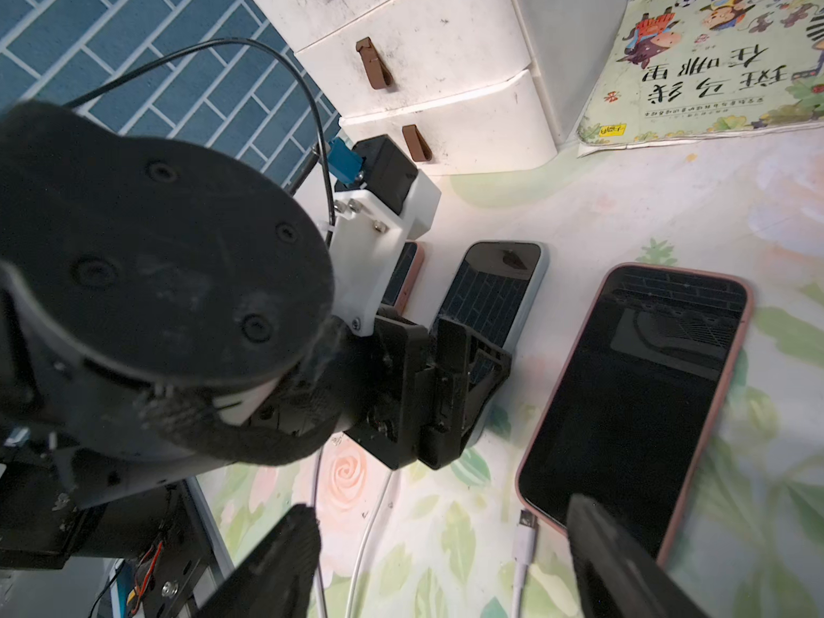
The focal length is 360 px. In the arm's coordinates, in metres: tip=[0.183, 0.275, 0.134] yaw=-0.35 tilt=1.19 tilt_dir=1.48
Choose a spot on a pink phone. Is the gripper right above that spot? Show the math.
Pink phone: pixel (625, 427)
Going straight down, the gripper lands at: (568, 558)
Offset right in the image ~ 0.043 m
Offset up in the image ~ 0.051 m
Image right, in the arm's axes = (cos(yaw), sin(yaw)) = (cos(-0.35), sin(-0.35)) = (0.939, -0.343)
Image up, in the arm's axes = (-sin(yaw), cos(yaw)) = (0.343, 0.939)
Move = offset right * image right + offset up * image up = 0.043 * (0.939, -0.343) + 0.051 * (0.343, 0.939) = (0.058, 0.033) m
New position = tip + move = (0.183, 0.275) + (0.058, 0.033) = (0.241, 0.308) m
Length of the move = sqrt(0.058**2 + 0.033**2) = 0.067 m
Lined up (within 0.02 m)? 0.067 >= 0.02, so no
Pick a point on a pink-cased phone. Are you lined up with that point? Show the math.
Pink-cased phone: pixel (707, 274)
Going straight down, the gripper lands at: (568, 558)
Offset right in the image ~ 0.106 m
Offset up in the image ~ 0.118 m
Image right, in the arm's axes = (cos(yaw), sin(yaw)) = (cos(-0.35), sin(-0.35)) = (0.939, -0.343)
Image up, in the arm's axes = (-sin(yaw), cos(yaw)) = (0.343, 0.939)
Move = offset right * image right + offset up * image up = 0.106 * (0.939, -0.343) + 0.118 * (0.343, 0.939) = (0.140, 0.074) m
New position = tip + move = (0.183, 0.275) + (0.140, 0.074) = (0.323, 0.349) m
Length of the move = sqrt(0.140**2 + 0.074**2) = 0.158 m
Lined up (within 0.02 m)? 0.158 >= 0.02, so no
